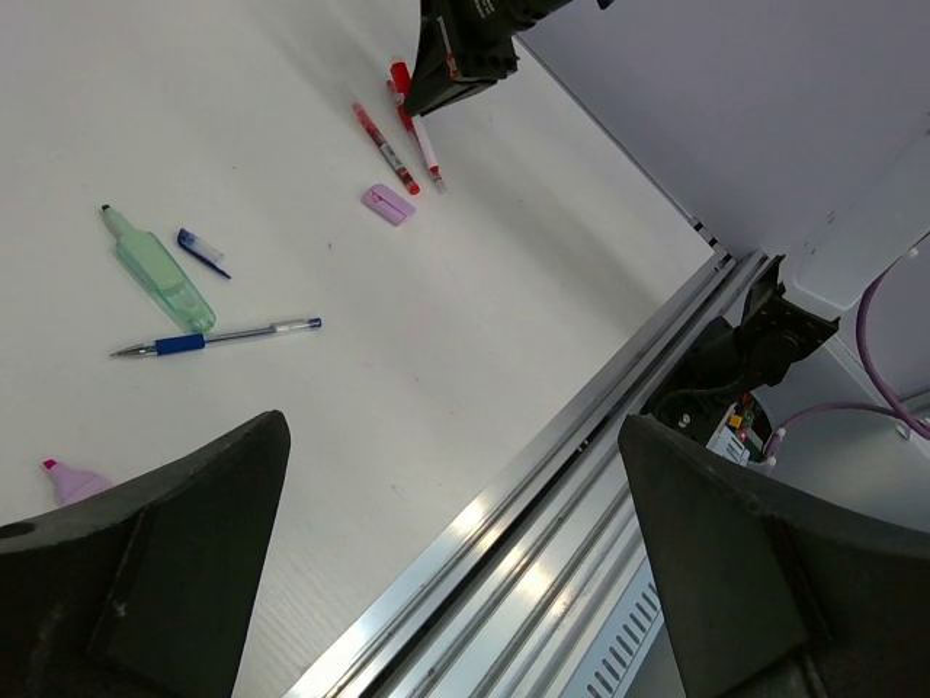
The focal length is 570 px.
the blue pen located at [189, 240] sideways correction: left: 0.20m
